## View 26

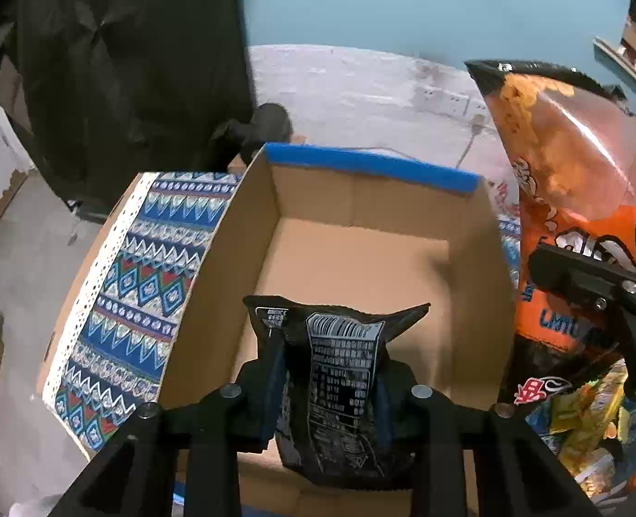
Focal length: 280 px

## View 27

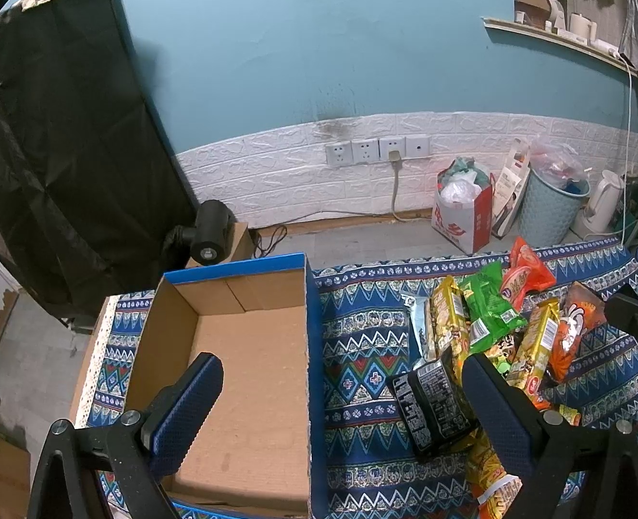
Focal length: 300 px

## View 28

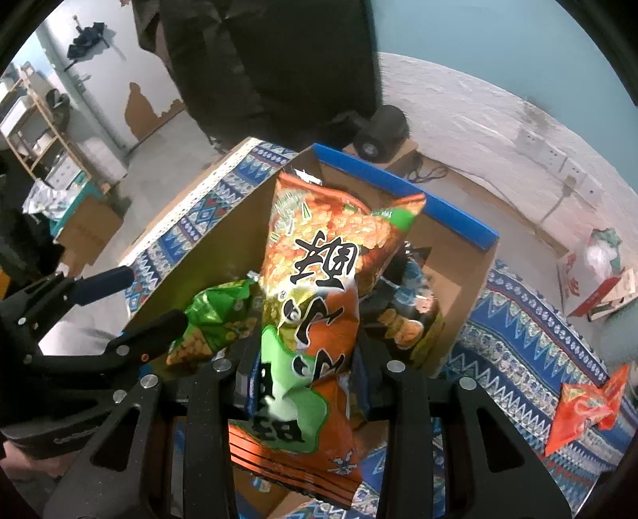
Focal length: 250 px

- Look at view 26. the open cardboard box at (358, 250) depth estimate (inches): 12.7
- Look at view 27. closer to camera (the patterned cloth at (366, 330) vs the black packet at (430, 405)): black packet
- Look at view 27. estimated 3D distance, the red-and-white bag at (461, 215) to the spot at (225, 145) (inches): 29.9
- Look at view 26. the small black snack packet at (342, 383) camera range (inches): 3.6
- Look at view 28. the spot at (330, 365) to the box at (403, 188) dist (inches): 7.3
